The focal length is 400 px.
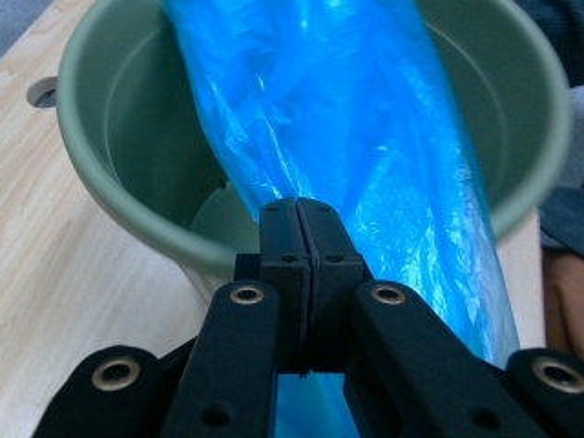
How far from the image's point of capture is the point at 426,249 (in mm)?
134

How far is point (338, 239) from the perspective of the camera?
0.299 feet

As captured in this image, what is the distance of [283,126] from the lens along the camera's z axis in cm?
16.5

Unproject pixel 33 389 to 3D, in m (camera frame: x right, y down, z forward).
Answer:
(-0.190, 0.126, 0.274)

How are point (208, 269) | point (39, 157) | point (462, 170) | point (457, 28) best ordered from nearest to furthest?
1. point (208, 269)
2. point (462, 170)
3. point (457, 28)
4. point (39, 157)

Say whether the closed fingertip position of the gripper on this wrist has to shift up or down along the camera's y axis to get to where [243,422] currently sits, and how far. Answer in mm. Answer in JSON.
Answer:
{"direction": "down", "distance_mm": 17}

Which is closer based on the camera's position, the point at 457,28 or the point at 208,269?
the point at 208,269

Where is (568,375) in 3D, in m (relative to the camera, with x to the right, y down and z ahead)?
(0.041, 0.024, 0.063)

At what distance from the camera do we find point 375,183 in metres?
0.15

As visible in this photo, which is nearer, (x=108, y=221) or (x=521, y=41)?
(x=521, y=41)

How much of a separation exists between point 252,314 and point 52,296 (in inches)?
12.18

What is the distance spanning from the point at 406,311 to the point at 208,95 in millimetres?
131

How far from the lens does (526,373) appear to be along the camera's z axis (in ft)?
0.20

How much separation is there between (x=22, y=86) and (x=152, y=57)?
1.014 feet

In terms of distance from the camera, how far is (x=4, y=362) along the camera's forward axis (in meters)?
0.28

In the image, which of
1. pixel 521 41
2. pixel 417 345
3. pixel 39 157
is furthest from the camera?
pixel 39 157

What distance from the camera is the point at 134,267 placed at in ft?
1.07

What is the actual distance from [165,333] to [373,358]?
10.60 inches

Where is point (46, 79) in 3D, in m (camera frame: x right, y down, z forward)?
(-0.280, -0.160, 0.427)

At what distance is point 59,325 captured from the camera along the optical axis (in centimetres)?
29.7

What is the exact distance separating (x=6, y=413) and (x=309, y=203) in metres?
0.29

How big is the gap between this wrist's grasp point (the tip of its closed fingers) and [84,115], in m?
0.11

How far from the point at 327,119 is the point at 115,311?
0.24 m

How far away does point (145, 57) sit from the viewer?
0.21 metres

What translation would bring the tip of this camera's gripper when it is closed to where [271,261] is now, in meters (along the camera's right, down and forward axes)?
(-0.004, 0.001, -0.032)

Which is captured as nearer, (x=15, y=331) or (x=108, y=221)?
(x=15, y=331)

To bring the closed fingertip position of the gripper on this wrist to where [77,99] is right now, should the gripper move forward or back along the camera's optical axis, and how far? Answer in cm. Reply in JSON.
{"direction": "forward", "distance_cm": 4.3}
